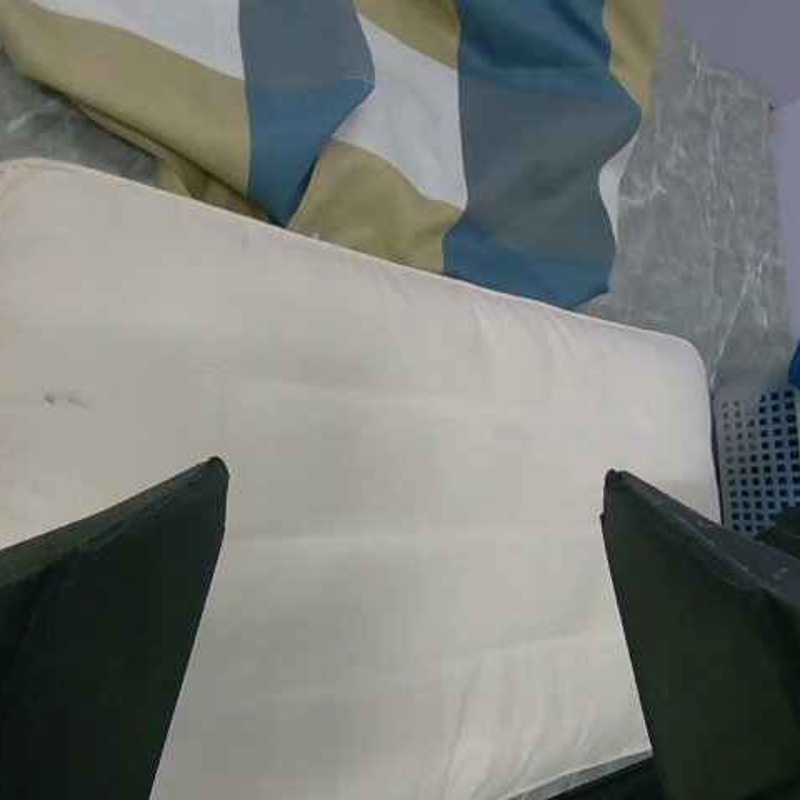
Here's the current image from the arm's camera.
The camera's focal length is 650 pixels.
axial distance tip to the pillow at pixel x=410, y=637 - 3.0 cm
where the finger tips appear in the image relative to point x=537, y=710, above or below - above
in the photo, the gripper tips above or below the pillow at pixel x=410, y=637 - above
